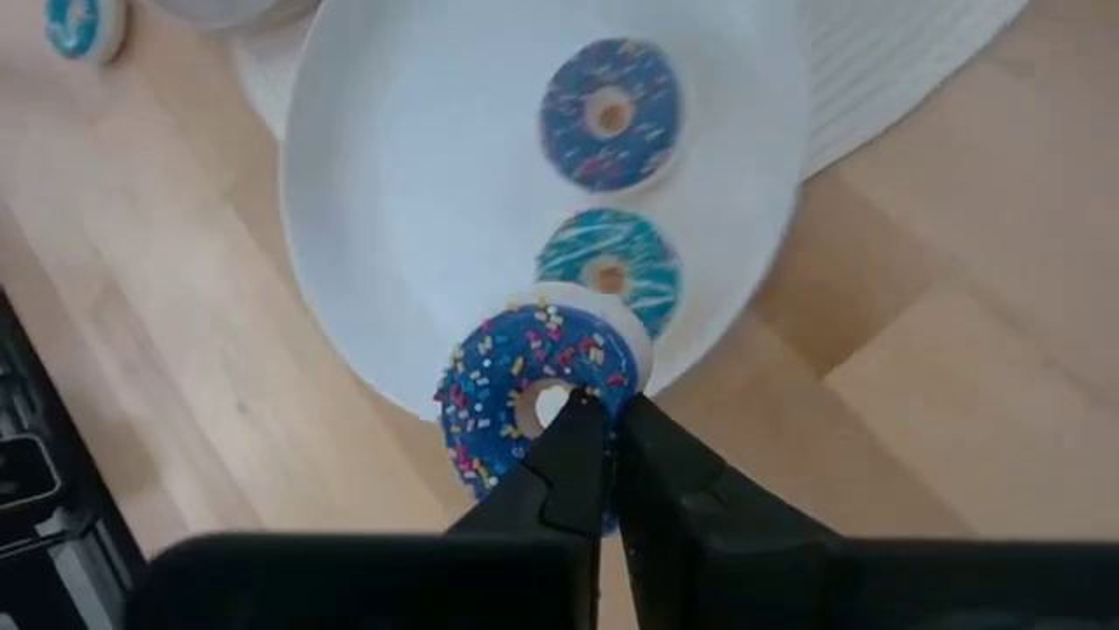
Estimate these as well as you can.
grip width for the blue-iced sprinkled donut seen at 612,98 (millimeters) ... 46
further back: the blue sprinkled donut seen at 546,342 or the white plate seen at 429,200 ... white plate
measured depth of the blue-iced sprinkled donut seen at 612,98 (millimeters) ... 175
